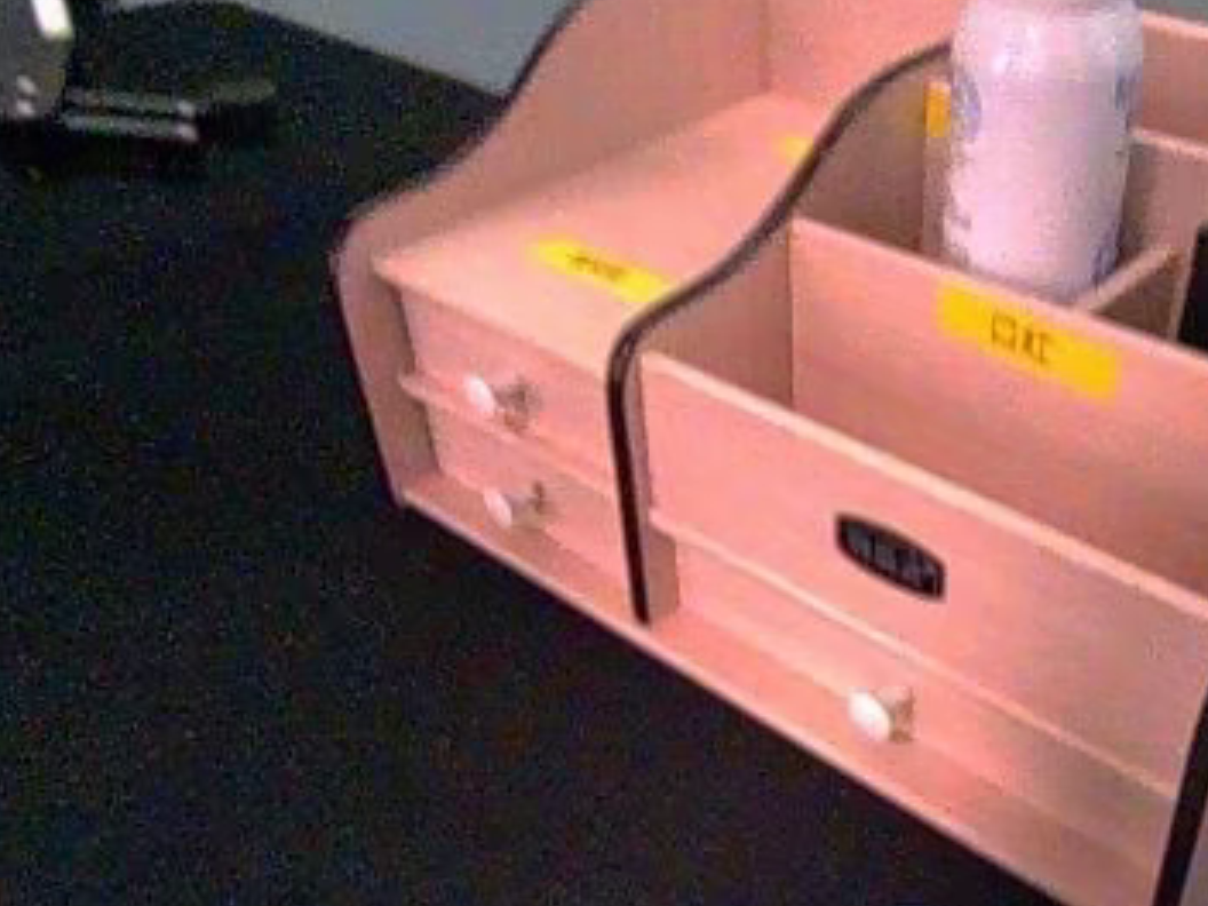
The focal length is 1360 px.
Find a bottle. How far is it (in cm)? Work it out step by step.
Location: (1044, 53)
Edges: (951, 63), (1136, 74)
Apparent span = √((1136 − 951)² + (74 − 63)²) = 185 px
Actual span ≈ 4.2 cm
Distance = focal length × actual span ÷ apparent span = 1360 × 4.2 ÷ 185 = 30.9 cm
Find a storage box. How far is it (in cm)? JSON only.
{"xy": [1075, 578], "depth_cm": 26.7}
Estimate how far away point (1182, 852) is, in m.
0.265
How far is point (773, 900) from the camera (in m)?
0.312
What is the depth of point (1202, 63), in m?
0.372
